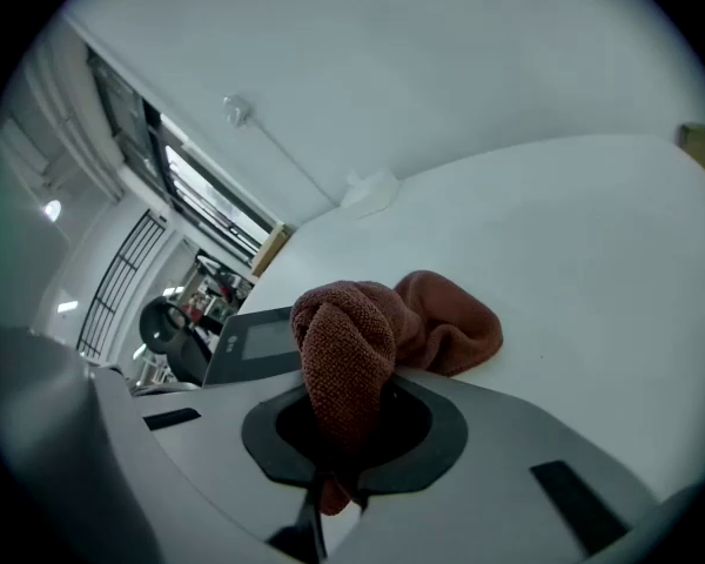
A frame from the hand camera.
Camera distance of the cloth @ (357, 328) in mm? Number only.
73

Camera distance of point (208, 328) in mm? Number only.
3095

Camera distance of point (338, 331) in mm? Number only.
68

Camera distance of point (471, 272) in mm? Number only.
144

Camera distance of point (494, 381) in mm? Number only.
91

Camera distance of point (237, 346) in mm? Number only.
145

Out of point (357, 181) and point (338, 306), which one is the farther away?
point (357, 181)

